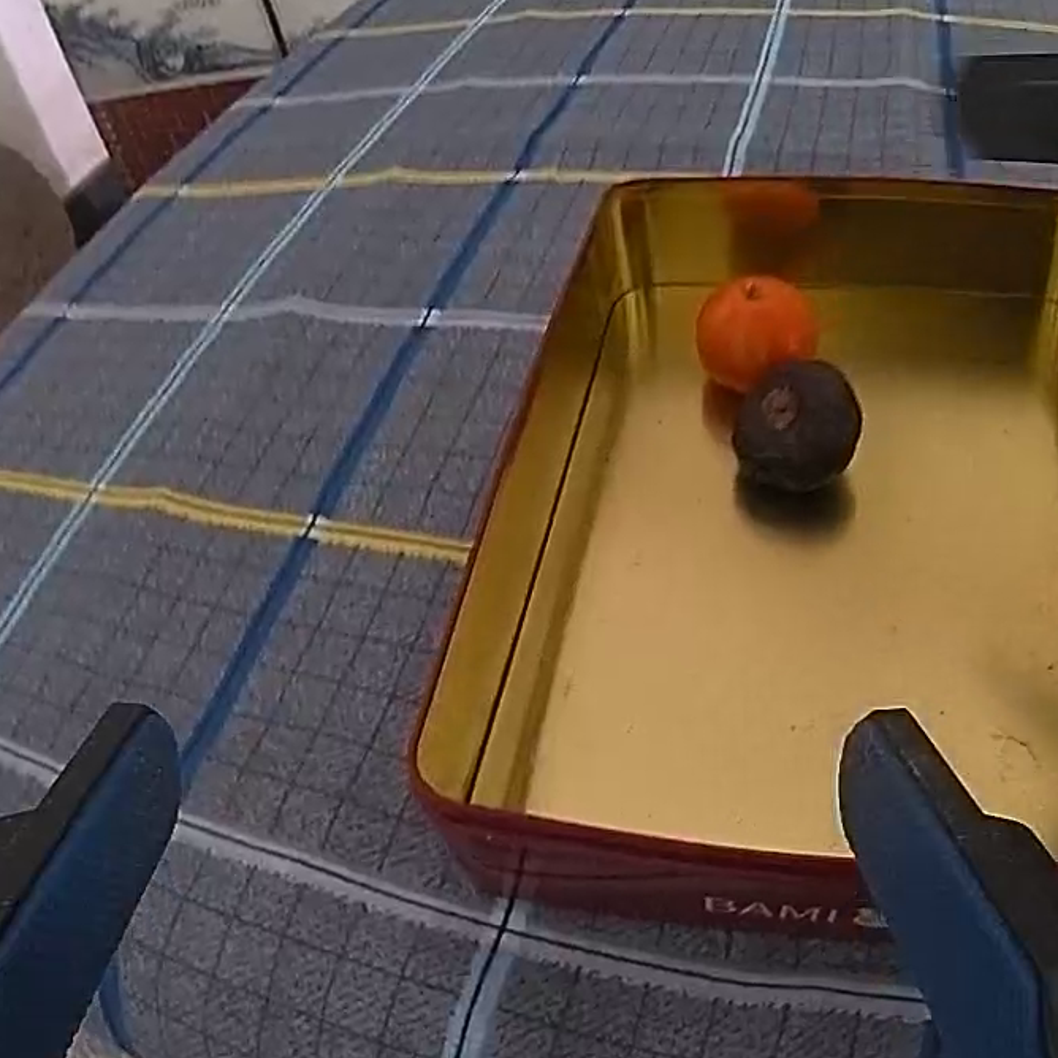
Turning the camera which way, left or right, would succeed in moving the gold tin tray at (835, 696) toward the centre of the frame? right
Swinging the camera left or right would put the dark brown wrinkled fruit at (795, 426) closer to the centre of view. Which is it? right
